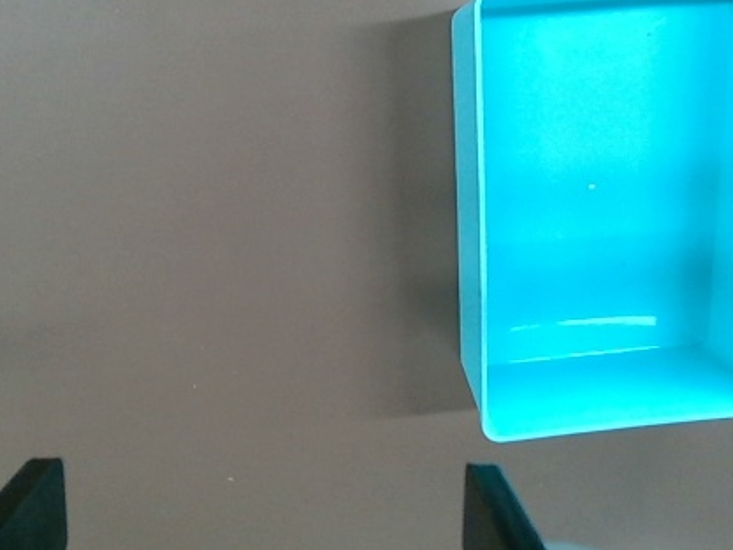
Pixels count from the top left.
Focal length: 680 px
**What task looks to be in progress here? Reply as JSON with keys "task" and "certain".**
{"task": "unclear; possibly placing something into the blue bin or picking from it, but the gripper looks empty and no object is visible in the bin", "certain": false}

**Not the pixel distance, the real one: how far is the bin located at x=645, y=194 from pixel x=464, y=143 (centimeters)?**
roughly 17.8 cm

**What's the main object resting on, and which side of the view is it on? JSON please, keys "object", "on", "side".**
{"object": "blue plastic bin", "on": "plain grey-brown surface", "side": "right"}

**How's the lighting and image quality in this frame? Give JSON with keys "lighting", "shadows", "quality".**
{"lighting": "fairly dim and uneven, with shiny reflections on the blue plastic", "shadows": "soft shadow on the surface to the left of the blue container", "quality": "a bit soft and grainy, but shapes are clear"}

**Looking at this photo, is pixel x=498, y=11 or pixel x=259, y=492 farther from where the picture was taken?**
pixel x=259, y=492

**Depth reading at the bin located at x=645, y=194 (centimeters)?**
roughly 57.4 cm

